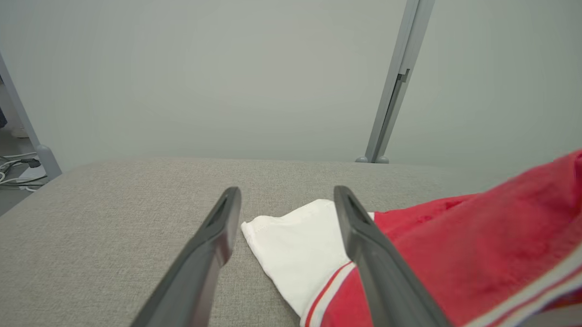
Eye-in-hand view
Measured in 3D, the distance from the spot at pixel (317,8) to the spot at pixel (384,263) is 24.2 inches.
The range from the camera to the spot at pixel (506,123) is 27.9 inches.
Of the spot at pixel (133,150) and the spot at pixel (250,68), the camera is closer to the spot at pixel (250,68).
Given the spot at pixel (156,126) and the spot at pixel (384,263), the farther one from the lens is the spot at pixel (156,126).
